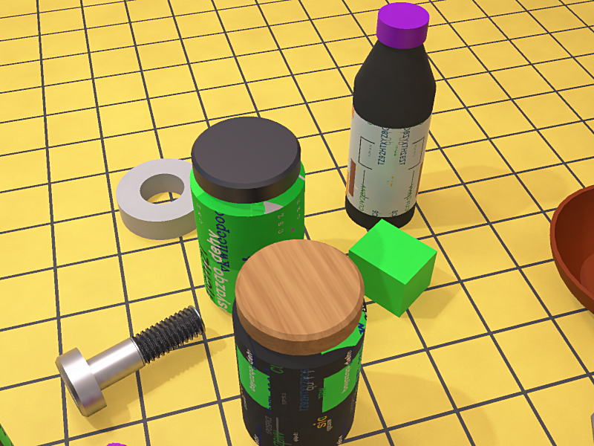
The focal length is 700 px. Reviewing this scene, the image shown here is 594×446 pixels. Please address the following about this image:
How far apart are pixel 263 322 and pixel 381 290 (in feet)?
0.518

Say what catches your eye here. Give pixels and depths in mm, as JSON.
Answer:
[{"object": "block", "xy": [393, 266], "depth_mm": 438}, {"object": "bottle", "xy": [390, 120], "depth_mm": 432}, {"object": "jar", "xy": [243, 196], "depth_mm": 371}]

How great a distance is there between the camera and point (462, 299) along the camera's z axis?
46.3 cm

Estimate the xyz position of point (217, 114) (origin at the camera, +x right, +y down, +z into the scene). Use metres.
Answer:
(-0.068, -0.093, 0.598)

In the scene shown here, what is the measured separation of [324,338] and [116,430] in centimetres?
16.2

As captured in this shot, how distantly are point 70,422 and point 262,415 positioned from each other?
12.2 centimetres

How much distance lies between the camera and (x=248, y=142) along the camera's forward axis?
15.36 inches

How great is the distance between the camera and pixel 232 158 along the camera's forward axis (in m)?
0.381

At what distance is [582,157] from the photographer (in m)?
0.561

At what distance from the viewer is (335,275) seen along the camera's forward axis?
1.064 ft

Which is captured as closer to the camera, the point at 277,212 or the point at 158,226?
the point at 277,212

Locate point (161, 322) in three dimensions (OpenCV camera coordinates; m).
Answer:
(-0.081, 0.059, 0.418)

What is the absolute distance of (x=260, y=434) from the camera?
14.70 inches

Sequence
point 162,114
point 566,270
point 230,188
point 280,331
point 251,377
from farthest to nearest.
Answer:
point 162,114 → point 566,270 → point 230,188 → point 251,377 → point 280,331

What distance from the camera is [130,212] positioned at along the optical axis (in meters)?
0.490

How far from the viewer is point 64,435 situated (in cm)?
39.5

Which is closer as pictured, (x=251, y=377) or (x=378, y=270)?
(x=251, y=377)

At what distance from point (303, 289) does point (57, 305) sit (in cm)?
21.3
